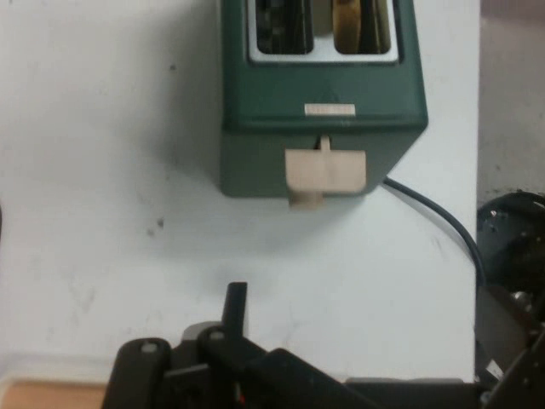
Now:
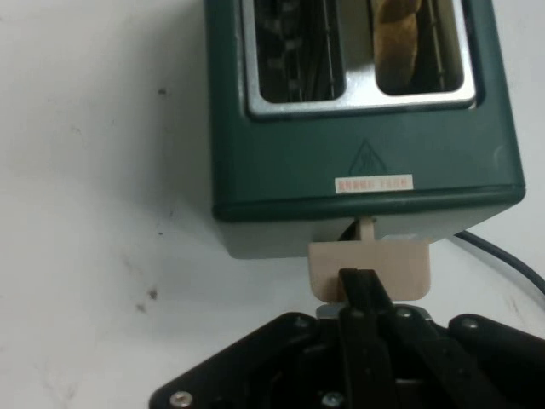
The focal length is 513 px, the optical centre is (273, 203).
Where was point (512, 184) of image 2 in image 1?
[419, 115]
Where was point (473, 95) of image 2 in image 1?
[396, 57]
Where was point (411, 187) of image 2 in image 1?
[354, 112]
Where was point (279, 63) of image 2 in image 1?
[268, 43]
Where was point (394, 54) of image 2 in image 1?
[346, 27]
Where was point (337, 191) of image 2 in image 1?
[306, 112]
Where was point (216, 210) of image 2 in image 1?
[225, 124]
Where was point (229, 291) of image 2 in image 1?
[220, 223]
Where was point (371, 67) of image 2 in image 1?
[331, 35]
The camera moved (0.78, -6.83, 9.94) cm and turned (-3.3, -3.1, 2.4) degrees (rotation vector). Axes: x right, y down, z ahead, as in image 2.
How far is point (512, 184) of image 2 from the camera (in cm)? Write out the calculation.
Same point in image 1: (419, 115)
Lens distortion: small
Without the rotation = (419, 115) rotated by (3.3, 3.1, -2.4) degrees = (447, 76)
Disparity in y = 76 - 184 = -108 px
Pixels from centre = 76 - 203 = -127 px
Depth = (focal length · move down - pixels from centre · move ahead) / disparity = (513 · (-6.83) - (-127) · 9.94) / (-108) = (-3503.79 - (-1262.38)) / (-108) = -2241.41 / (-108) = 20.8 cm
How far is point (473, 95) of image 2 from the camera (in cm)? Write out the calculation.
Same point in image 1: (396, 57)
Lens distortion: small
Without the rotation = (396, 57) rotated by (3.3, 3.1, -2.4) degrees = (421, 16)
Disparity in y = 16 - 95 = -79 px
Pixels from centre = 16 - 203 = -187 px
Depth = (focal length · move down - pixels from centre · move ahead) / disparity = (513 · (-6.83) - (-187) · 9.94) / (-79) = (-3503.79 - (-1858.78)) / (-79) = -1645.01 / (-79) = 20.8 cm
